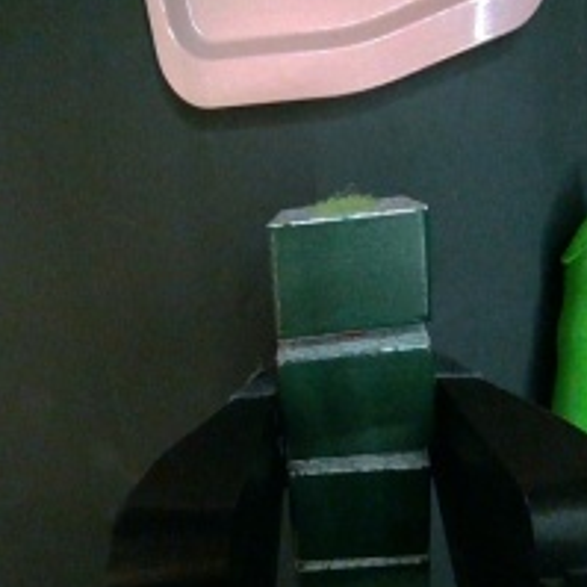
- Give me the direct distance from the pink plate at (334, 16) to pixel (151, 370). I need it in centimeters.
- 13.6 cm
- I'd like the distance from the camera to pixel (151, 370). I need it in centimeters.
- 21.2 cm
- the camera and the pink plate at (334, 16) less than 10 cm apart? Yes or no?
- no
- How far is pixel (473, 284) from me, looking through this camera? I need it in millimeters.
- 194 mm
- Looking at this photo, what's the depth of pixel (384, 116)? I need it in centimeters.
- 18.9 cm
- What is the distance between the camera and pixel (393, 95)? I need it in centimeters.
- 18.7 cm
